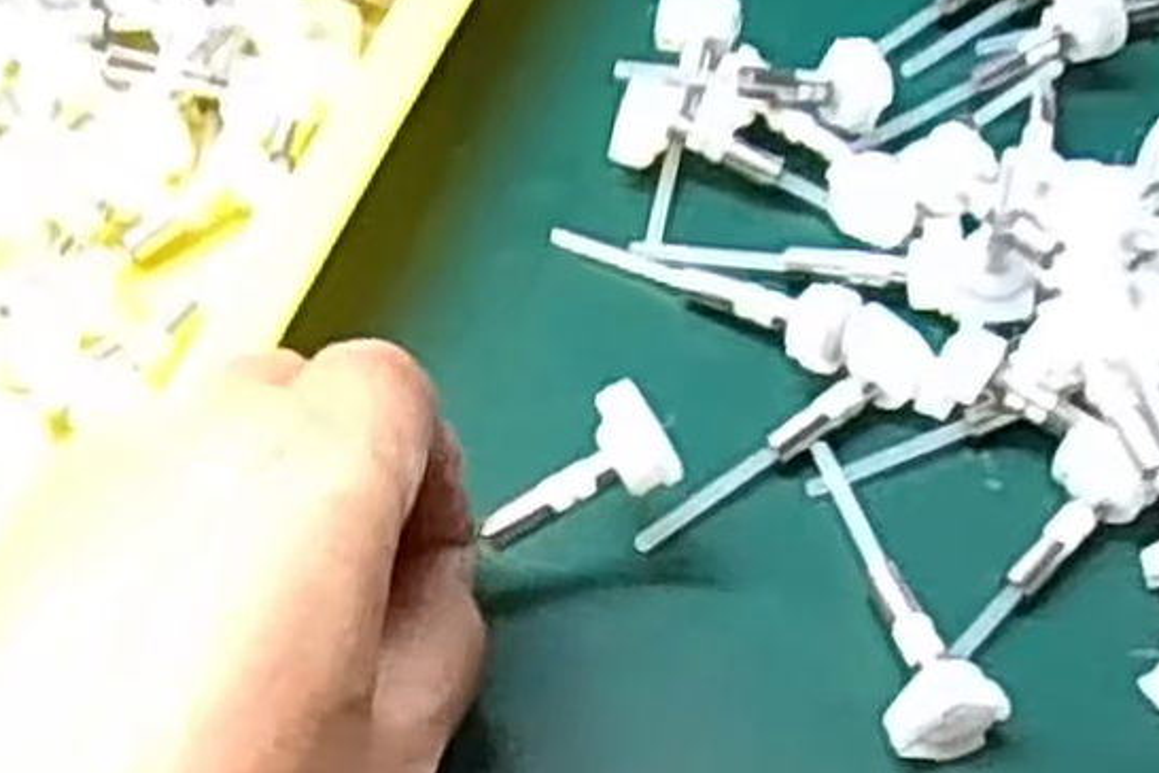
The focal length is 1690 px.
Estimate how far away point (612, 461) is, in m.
0.28
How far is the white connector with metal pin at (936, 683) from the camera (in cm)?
29.6
